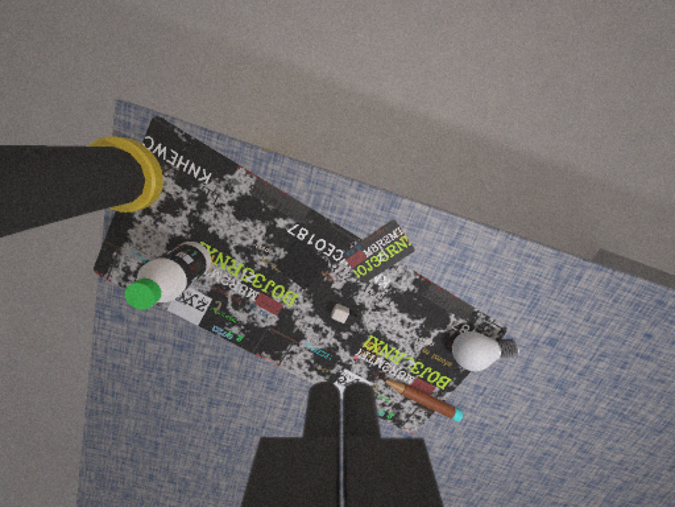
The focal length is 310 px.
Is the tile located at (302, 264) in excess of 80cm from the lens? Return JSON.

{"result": false}

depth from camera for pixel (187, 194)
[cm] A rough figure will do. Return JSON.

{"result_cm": 40}

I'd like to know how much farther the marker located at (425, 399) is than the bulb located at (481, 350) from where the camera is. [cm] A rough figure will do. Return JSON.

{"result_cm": 7}

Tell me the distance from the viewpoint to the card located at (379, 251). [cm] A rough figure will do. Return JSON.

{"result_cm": 42}

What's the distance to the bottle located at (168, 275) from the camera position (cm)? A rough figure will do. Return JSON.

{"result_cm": 34}

